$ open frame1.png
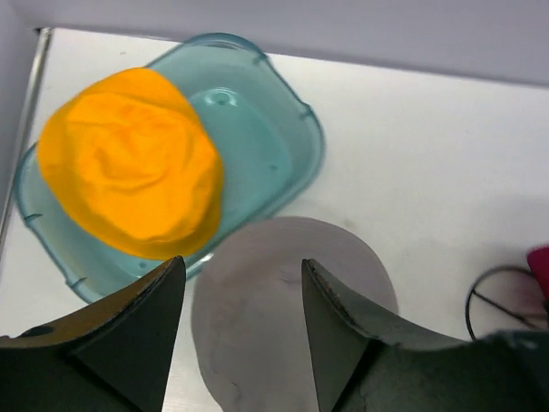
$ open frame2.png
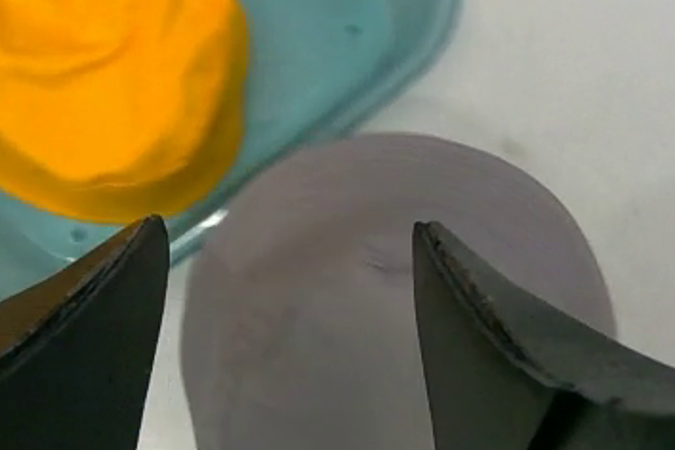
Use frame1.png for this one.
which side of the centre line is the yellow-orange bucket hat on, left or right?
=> Left.
